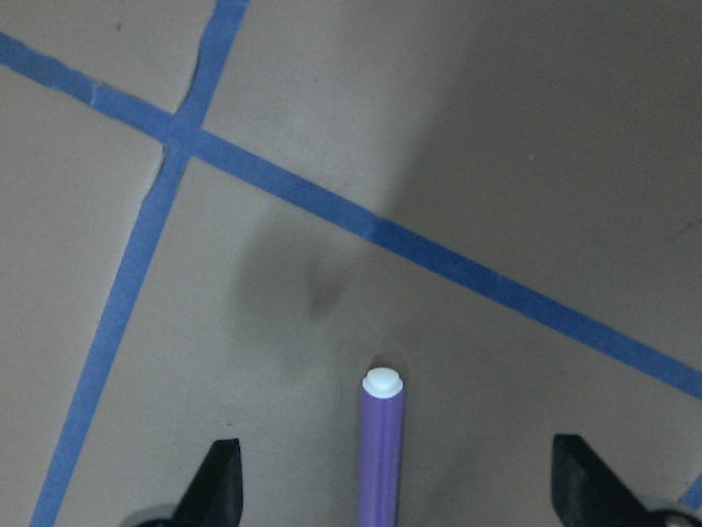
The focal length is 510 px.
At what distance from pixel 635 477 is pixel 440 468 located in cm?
7.9

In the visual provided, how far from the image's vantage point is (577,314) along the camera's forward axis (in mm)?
186

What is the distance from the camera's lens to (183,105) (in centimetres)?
16.9

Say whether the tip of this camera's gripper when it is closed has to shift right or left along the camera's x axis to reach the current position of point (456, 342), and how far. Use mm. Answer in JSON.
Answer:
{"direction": "right", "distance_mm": 26}

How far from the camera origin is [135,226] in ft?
0.59

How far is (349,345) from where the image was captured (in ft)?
0.63

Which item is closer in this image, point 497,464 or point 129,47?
point 129,47

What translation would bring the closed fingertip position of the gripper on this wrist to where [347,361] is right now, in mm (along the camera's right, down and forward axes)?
(-15, -21, 34)

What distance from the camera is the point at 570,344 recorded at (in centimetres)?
18.9

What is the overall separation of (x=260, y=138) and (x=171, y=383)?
10.1 centimetres

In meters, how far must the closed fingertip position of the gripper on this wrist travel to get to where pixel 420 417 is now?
0.04

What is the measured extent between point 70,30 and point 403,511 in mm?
217

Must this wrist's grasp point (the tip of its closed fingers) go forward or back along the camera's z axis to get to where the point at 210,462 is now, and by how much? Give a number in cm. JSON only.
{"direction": "back", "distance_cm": 3.1}

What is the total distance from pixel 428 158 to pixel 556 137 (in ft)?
0.14

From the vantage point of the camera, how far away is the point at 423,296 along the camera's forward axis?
7.31 inches

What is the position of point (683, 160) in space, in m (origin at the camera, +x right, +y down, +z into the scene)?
(0.110, -0.035, 0.169)

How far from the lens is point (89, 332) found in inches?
7.62

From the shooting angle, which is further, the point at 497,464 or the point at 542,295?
the point at 497,464

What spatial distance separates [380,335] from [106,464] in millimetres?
128

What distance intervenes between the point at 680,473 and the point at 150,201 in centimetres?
23.1

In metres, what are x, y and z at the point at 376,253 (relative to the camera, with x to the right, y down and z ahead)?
(0.008, -0.004, 0.181)

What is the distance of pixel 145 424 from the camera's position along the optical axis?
0.673ft

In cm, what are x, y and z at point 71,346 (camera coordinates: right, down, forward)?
(-10.9, 3.1, 19.6)

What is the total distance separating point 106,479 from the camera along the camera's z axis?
214 mm

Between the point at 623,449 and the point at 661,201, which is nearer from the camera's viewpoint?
the point at 661,201
